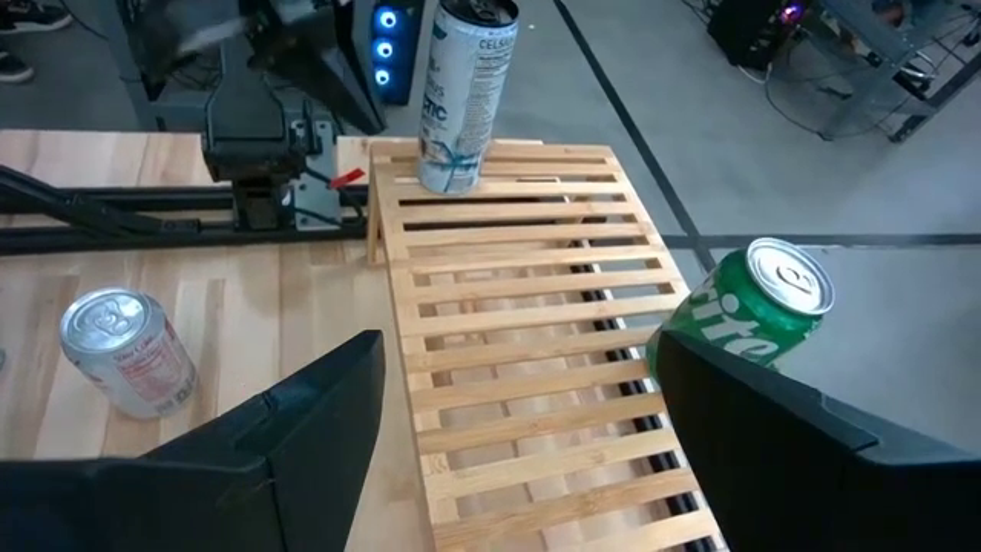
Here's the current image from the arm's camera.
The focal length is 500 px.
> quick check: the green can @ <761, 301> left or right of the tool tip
right
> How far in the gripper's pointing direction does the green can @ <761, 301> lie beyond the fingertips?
0.159 m
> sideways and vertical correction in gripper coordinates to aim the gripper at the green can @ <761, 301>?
right: 0.142 m / down: 0.058 m
